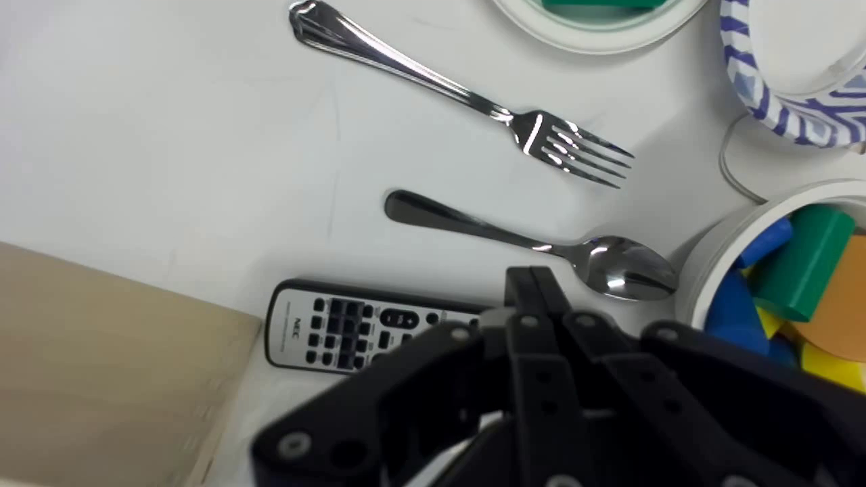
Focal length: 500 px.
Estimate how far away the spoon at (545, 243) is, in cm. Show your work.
Real span ≈ 17.6 cm
Opposite edges: (391, 192), (677, 287)
Apparent span = sqrt((677 - 391)^2 + (287 - 192)^2) = 301 px
Depth = focal length * real span / apparent span = 500 * 17.6 / 301 = 29.2 cm
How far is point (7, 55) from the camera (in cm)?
22.8
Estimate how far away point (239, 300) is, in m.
0.276
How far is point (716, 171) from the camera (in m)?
0.291
